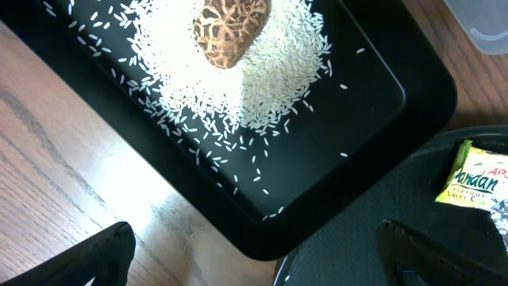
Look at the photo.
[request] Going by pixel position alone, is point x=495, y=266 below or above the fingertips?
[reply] below
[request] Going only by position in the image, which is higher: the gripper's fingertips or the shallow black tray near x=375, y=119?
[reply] the shallow black tray near x=375, y=119
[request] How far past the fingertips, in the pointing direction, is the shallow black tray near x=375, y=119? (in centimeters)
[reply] 12.8 cm
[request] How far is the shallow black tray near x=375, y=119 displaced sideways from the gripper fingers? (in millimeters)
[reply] right by 99 mm
